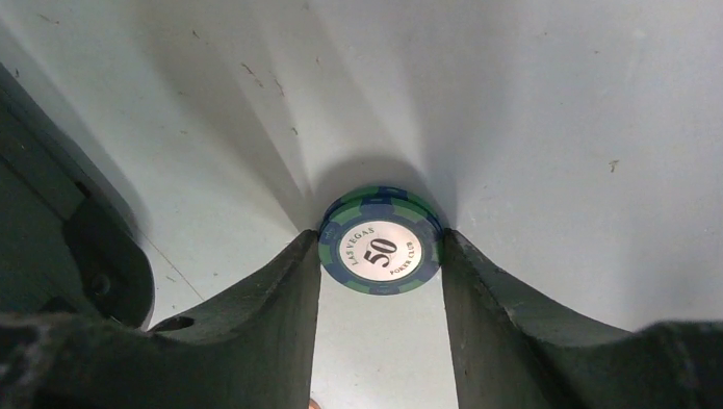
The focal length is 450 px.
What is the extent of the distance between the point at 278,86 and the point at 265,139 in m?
0.017

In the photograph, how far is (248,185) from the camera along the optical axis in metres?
0.141

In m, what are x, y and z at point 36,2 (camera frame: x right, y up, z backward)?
(-0.080, 0.050, -0.112)

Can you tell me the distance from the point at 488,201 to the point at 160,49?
10.2 cm

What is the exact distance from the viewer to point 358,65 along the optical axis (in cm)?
11.5

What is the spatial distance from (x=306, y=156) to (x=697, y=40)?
4.20 inches

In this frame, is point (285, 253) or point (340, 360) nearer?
point (285, 253)

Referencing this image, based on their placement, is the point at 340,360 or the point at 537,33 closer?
the point at 537,33

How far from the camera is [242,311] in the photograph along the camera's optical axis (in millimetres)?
83

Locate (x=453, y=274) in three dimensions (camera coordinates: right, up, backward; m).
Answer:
(0.026, -0.019, -0.125)

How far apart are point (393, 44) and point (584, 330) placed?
78 mm

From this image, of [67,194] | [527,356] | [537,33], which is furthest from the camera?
[67,194]

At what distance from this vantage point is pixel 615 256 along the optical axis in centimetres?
14.9

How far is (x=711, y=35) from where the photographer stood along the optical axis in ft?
0.340

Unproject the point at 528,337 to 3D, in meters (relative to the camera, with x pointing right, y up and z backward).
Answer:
(0.024, -0.019, -0.063)

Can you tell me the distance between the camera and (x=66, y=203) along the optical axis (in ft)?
0.417

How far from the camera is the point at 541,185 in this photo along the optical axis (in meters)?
0.134

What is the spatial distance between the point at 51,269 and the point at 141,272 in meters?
0.028

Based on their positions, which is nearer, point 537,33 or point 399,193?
point 537,33

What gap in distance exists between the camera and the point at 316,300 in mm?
141

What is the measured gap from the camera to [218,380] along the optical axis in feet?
0.191

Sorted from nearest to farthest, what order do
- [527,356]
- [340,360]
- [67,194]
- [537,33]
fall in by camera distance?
1. [527,356]
2. [537,33]
3. [67,194]
4. [340,360]

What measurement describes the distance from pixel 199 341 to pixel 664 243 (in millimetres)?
149
